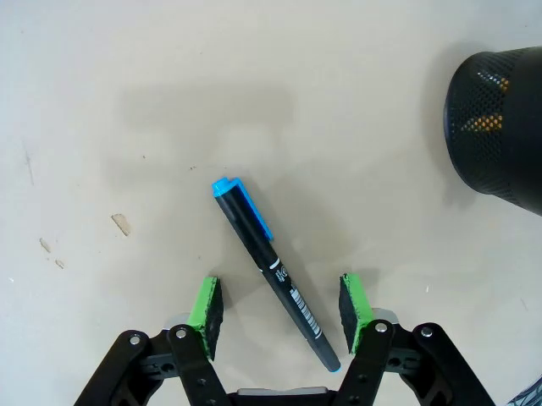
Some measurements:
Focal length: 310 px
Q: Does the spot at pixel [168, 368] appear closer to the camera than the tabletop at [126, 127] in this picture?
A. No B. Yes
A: B
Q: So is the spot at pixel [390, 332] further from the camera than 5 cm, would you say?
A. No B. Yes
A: B
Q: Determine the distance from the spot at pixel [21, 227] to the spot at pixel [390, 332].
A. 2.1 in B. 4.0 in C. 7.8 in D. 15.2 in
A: C
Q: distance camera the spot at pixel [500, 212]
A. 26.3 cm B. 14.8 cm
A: B
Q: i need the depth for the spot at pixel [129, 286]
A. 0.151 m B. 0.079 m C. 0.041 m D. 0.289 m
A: A
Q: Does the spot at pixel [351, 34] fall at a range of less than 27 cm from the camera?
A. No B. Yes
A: B
